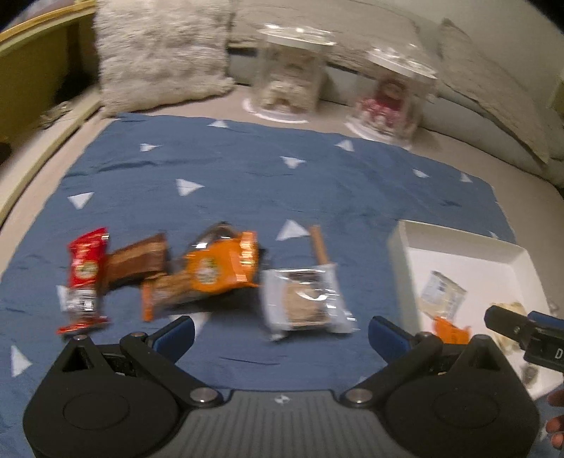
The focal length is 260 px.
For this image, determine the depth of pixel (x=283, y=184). Depth: 40.5 centimeters.
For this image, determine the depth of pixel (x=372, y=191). Depth: 42.1 centimeters.
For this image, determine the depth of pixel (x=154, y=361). Depth: 7.4 centimeters.
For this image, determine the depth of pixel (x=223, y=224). Depth: 30.5 centimeters.
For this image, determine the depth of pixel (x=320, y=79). Depth: 53.2 centimeters.
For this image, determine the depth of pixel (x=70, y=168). Depth: 32.9 centimeters.
